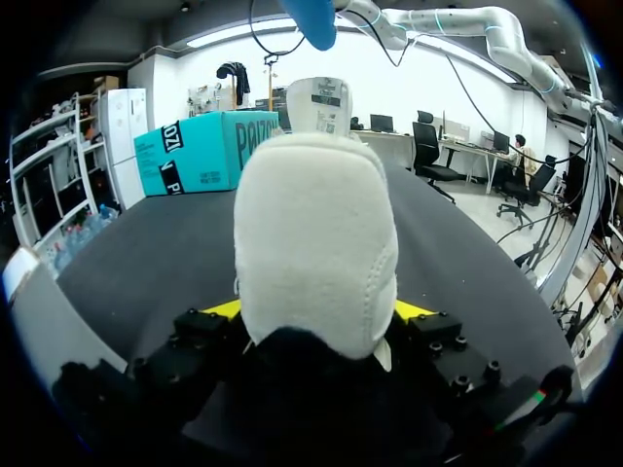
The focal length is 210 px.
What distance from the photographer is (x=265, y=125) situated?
20.53 inches

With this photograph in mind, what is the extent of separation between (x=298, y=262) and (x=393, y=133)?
117.37 inches

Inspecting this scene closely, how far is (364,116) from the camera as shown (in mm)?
2735

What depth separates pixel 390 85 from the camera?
2.458 metres

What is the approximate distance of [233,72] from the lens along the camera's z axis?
1.847m

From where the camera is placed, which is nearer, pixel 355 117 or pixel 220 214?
pixel 220 214

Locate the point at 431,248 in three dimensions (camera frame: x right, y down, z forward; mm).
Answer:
(132, 23, 207)

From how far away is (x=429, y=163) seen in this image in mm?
2146

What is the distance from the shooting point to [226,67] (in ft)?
5.699

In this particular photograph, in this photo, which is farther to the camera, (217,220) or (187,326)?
(217,220)

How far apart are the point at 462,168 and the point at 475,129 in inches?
33.03

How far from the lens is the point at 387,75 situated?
2389mm

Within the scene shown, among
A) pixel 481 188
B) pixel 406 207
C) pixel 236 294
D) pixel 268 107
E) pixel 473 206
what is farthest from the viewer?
pixel 481 188

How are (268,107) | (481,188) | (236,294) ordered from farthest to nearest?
(481,188)
(268,107)
(236,294)

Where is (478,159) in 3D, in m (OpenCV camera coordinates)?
(3.060, -1.312, 2.801)

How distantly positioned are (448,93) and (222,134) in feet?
12.545

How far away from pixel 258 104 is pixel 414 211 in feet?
9.677

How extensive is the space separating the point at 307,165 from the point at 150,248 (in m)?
0.268

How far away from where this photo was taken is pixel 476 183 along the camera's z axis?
9.843ft

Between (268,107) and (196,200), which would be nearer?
(196,200)

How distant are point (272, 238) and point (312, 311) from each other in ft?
0.082

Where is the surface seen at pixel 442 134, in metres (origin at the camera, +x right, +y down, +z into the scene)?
(1.987, -1.479, 2.536)

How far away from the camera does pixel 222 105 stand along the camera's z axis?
8.381 feet
